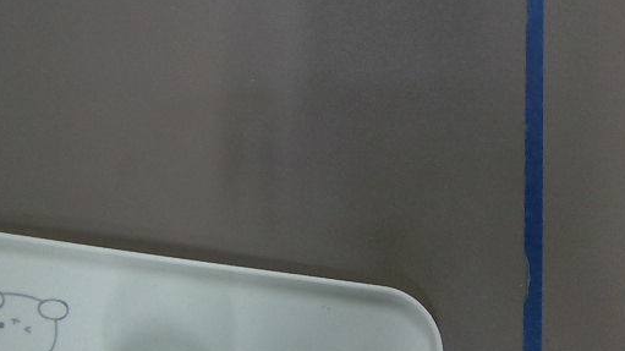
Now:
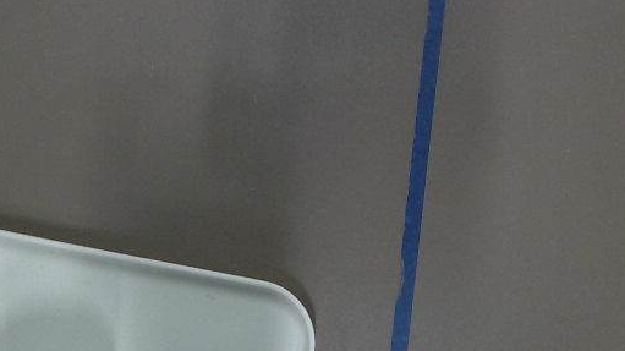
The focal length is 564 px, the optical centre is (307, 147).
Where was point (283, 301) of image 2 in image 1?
[403, 307]
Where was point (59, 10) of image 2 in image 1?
[160, 33]
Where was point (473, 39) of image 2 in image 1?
[577, 25]
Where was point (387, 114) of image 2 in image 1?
[494, 107]
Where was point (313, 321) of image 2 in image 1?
[438, 325]
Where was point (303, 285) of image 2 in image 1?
[423, 290]
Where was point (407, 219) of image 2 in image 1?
[527, 214]
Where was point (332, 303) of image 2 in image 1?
[455, 308]
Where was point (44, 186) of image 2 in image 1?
[153, 204]
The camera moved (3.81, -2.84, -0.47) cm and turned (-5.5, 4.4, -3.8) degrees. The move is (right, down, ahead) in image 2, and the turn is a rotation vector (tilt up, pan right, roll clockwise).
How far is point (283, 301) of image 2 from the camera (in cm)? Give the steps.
Same point in image 1: (403, 307)
Lens distortion: small
With the camera's turn undone = (403, 307) rotated by (5.5, -4.4, 3.8) degrees = (349, 253)
Shift in x = 349 - 283 = 66 px
Pixels from centre = 349 - 307 = 42 px
Depth = (focal length * move right - pixels from centre * move ahead) / shift = (564 * 3.81 - 42 * (-0.47)) / 66 = (2148.84 - (-19.74)) / 66 = 2168.58 / 66 = 32.9 cm
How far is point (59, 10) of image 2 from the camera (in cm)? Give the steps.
Same point in image 1: (160, 33)
Lens distortion: small
With the camera's turn undone = (160, 33) rotated by (5.5, -4.4, 3.8) degrees = (118, -40)
Shift in x = 118 - 59 = 59 px
Pixels from centre = 118 - 307 = -189 px
Depth = (focal length * move right - pixels from centre * move ahead) / shift = (564 * 3.81 - (-189) * (-0.47)) / 59 = (2148.84 - 88.83) / 59 = 2060.01 / 59 = 34.9 cm
